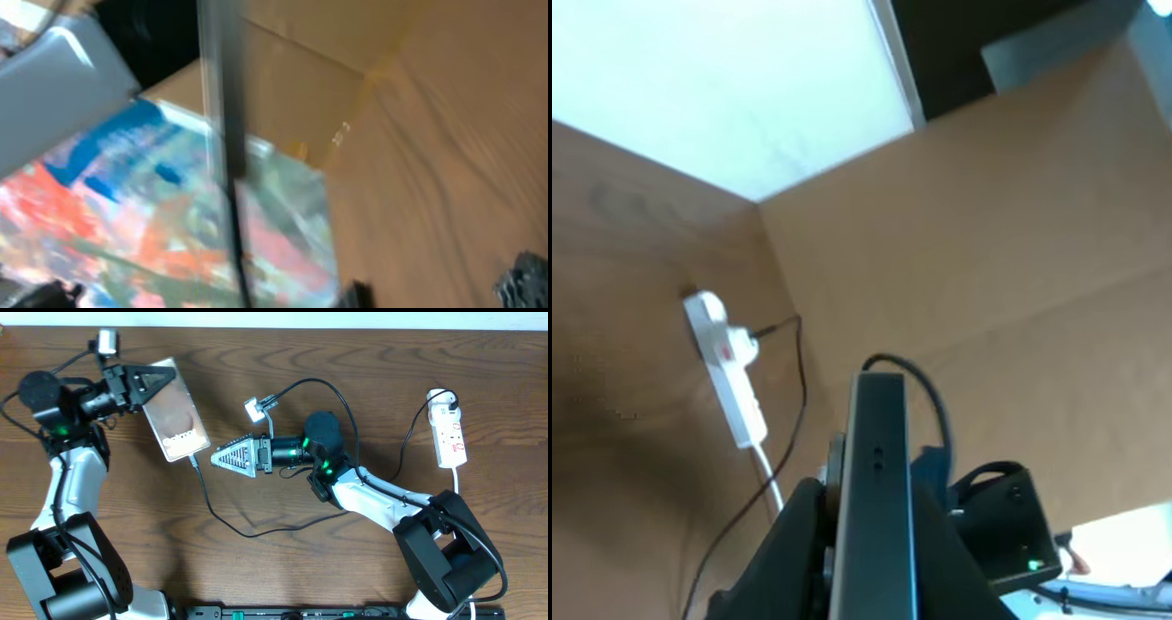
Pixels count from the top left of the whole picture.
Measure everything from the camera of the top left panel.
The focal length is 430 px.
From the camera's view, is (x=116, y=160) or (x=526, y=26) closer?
(x=526, y=26)

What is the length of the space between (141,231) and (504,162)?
774 mm

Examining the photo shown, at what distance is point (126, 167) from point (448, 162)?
2.104 ft

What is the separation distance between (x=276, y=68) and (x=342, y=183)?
22.8 centimetres

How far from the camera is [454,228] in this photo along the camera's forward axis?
41.1 cm

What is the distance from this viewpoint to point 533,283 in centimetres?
8.6

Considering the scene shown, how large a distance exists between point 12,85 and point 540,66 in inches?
16.20

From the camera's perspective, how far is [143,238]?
3.157 ft

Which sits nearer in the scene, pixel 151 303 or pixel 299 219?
pixel 299 219

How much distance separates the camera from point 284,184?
0.896 meters

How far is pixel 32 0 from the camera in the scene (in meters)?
0.704

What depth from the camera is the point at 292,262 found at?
987mm

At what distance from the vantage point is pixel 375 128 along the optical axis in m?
0.669

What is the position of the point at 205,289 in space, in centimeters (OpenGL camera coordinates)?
(-16.4, -32.2, -103.0)

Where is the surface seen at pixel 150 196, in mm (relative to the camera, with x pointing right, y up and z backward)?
(-260, -89, -910)

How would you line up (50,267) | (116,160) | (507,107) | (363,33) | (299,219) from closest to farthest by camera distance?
(507,107) → (363,33) → (116,160) → (299,219) → (50,267)

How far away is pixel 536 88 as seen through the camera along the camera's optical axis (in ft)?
1.240
